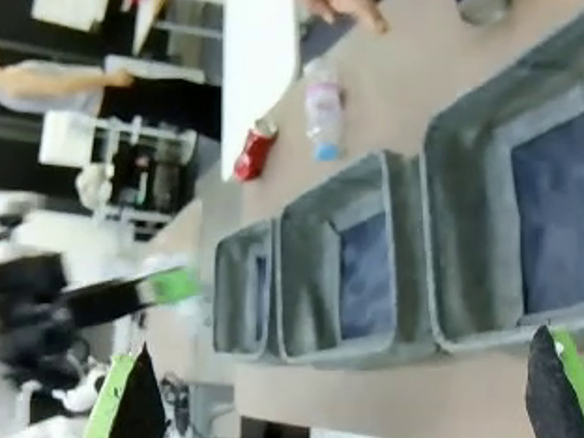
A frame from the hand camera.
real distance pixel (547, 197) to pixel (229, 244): 78.2 cm
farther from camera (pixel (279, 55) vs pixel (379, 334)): pixel (279, 55)
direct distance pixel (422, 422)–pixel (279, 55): 123.6 cm
